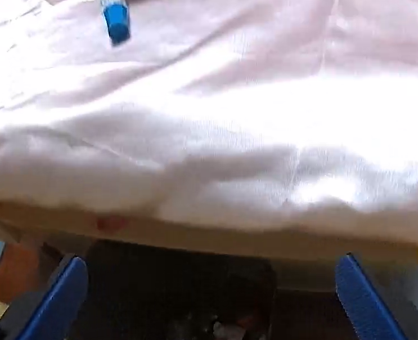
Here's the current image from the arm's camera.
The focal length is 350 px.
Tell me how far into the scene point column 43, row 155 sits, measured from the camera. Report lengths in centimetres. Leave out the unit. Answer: 19.1
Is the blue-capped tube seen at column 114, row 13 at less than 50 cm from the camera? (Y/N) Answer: Y
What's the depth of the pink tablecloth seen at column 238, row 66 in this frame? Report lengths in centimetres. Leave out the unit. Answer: 17.6
